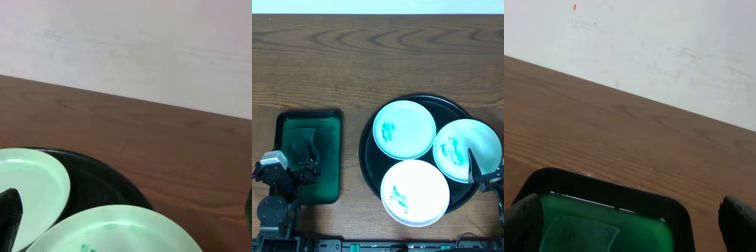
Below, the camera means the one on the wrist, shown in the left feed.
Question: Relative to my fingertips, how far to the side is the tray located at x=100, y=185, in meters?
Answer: 0.044 meters to the left.

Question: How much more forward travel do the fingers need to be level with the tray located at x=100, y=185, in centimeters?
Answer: About 19.5 centimeters.

